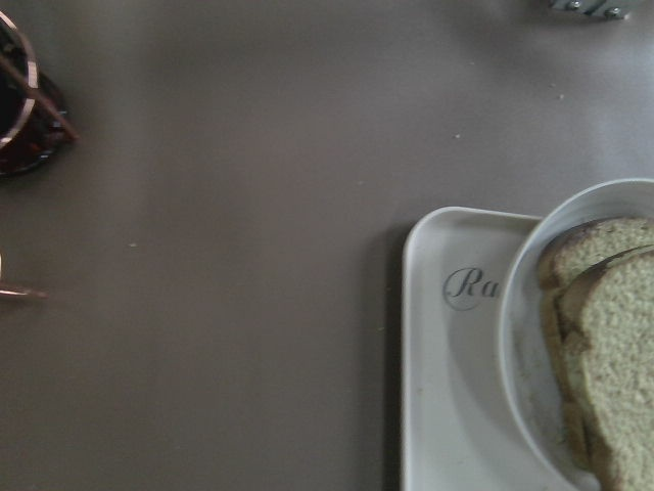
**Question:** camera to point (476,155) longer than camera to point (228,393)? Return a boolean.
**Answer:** true

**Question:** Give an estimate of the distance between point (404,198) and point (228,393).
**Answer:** 6.2 inches

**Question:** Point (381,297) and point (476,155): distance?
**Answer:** 4.6 inches

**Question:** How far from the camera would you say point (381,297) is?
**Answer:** 11.4 inches

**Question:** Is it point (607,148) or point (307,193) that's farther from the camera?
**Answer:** point (607,148)

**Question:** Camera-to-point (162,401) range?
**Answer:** 10.2 inches

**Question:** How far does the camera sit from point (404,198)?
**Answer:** 11.9 inches

